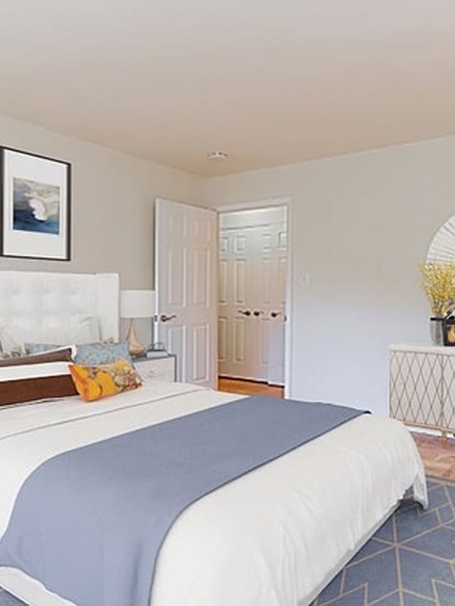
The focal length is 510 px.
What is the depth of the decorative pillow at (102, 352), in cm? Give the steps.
Endpoints: (73, 357), (129, 349)
True size ≈ 37.5 cm
Apparent size = √((129 - 73)² + (357 - 349)²) = 57 px
Distance from the camera = focal length × true size / apparent size = 510 × 37.5 / 57 = 335.5 cm
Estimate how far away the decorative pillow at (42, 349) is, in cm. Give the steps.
Endpoints: (23, 346), (67, 346)
True size ≈ 29.4 cm
Apparent size = 67 - 23 = 44 px
Distance from the camera = focal length × true size / apparent size = 510 × 29.4 / 44 = 340.8 cm
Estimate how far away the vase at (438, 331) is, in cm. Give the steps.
Endpoints: (437, 317), (436, 345)
True size ≈ 22.4 cm
Apparent size = √((437 - 436)² + (345 - 317)²) = 28 px
Distance from the camera = focal length × true size / apparent size = 510 × 22.4 / 28 = 408.0 cm
